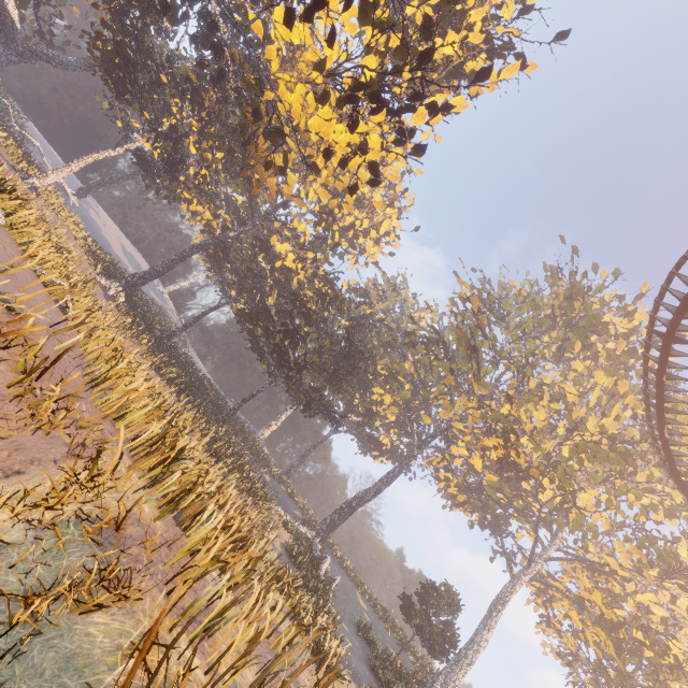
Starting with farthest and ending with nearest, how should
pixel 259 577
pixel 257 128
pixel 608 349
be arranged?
pixel 608 349 → pixel 257 128 → pixel 259 577

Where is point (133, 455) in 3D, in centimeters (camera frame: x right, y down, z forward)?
(-503, 266, 823)

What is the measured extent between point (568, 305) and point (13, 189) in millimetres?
42382

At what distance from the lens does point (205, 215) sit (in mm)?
39656

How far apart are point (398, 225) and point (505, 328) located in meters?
16.3

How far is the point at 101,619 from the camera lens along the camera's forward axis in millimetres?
4457

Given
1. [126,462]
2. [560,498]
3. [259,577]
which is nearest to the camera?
[126,462]

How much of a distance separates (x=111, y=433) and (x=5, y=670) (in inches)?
183

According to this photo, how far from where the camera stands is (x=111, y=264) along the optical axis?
139 ft

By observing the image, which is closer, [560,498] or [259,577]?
[259,577]

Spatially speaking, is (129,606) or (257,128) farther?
(257,128)

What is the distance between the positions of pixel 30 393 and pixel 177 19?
30.2 metres

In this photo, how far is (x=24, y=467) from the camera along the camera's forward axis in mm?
5504

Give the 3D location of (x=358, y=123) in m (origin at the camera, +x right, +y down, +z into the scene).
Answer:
(0.58, -8.86, 13.80)

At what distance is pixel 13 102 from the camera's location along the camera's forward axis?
58.2 m

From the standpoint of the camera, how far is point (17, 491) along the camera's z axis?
188 inches

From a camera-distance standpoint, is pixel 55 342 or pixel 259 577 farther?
pixel 259 577

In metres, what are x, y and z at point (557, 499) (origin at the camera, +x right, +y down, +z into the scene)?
(16.74, 12.19, 26.98)

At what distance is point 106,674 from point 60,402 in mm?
4621

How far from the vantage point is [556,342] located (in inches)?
1023

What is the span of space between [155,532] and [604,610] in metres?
32.8

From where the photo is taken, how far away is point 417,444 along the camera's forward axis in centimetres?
3528

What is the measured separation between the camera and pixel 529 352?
27.1 m
